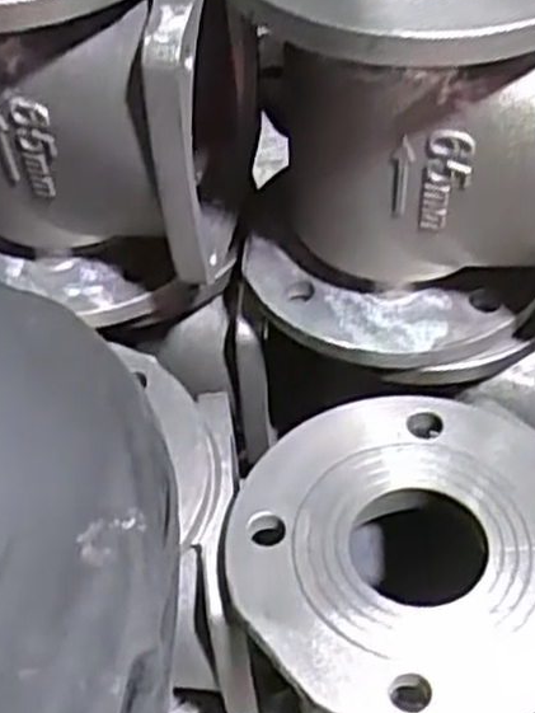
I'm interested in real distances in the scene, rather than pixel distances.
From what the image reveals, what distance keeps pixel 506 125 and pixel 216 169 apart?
220 millimetres

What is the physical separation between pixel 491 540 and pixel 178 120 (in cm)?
23.8

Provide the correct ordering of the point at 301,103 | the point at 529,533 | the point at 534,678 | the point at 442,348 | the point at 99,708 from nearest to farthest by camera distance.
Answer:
1. the point at 99,708
2. the point at 534,678
3. the point at 529,533
4. the point at 442,348
5. the point at 301,103

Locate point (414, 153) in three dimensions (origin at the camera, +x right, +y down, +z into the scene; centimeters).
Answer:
(6.7, -9.1, 45.0)

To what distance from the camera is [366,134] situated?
46.7 centimetres

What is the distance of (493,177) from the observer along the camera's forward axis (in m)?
0.448

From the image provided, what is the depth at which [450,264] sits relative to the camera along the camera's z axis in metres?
0.506

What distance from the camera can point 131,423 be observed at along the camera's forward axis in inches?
9.76

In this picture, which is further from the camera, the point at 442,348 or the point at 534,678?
the point at 442,348

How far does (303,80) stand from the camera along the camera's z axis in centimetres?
58.3

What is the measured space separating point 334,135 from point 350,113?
28 mm

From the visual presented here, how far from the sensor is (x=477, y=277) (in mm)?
530

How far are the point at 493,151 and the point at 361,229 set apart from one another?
0.085 metres

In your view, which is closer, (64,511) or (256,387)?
(64,511)

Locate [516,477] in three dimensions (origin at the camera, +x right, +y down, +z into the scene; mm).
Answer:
(123, 59, 480)

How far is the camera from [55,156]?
0.481 metres

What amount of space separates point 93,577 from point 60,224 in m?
0.332

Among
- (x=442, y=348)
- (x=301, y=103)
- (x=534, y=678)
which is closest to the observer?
(x=534, y=678)

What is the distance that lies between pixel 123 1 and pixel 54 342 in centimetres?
23.3

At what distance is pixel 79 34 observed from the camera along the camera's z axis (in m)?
0.443

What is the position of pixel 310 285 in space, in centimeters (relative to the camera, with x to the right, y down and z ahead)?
(2.4, -3.9, 54.7)

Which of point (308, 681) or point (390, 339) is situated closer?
point (308, 681)

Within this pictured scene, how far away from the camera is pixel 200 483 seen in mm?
494
